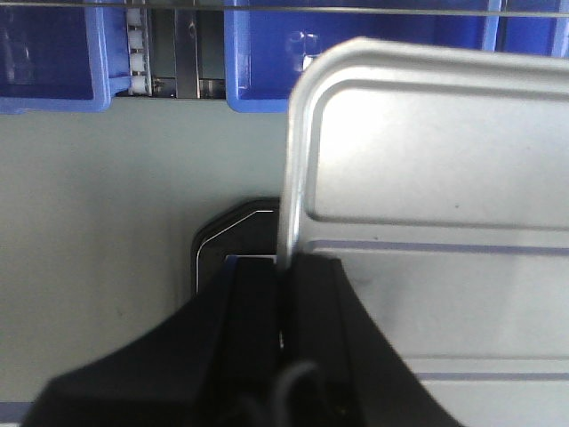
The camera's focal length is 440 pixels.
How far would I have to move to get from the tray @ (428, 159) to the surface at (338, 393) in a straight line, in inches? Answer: Estimated: 3.4 inches.
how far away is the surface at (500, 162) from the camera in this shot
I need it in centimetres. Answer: The depth is 13.7 centimetres.
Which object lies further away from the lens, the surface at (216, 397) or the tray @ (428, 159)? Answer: My answer is the tray @ (428, 159).
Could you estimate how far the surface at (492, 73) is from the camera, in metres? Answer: It's 0.132 metres away.
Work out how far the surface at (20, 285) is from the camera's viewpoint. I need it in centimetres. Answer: 99.2 centimetres from the camera.
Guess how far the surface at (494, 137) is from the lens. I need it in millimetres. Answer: 135 millimetres or so.
